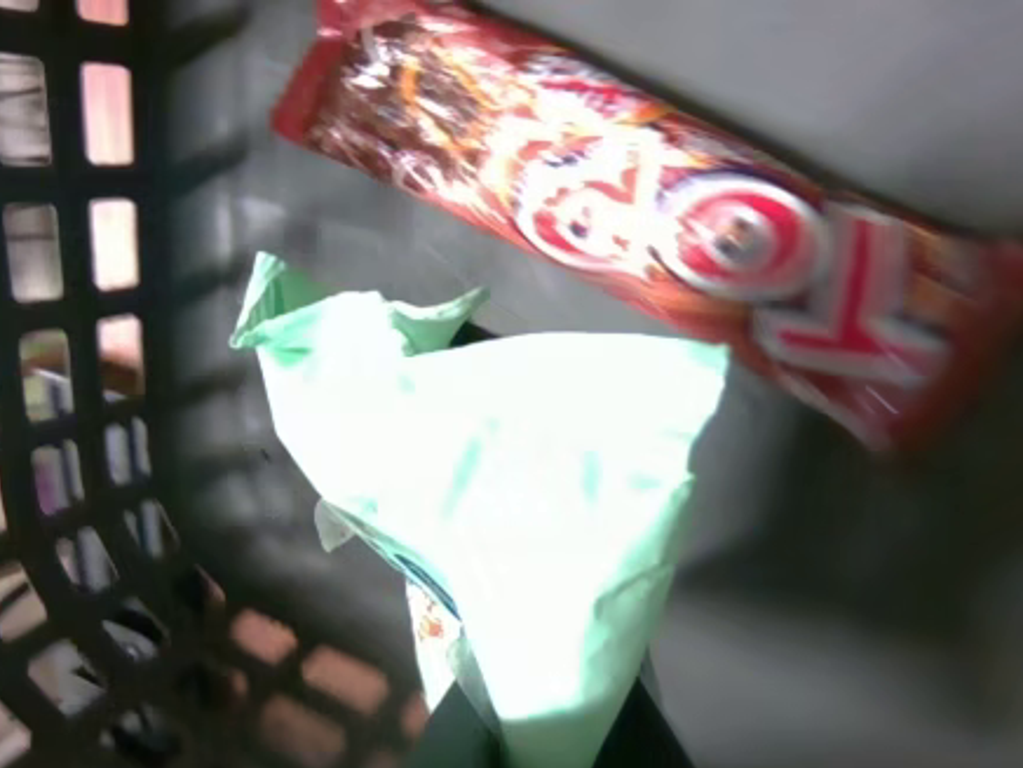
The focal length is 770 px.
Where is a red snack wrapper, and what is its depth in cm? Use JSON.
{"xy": [669, 212], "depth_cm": 16.4}
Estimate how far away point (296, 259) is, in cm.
22.8
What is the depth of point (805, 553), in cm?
20.0
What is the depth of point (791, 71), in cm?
16.7
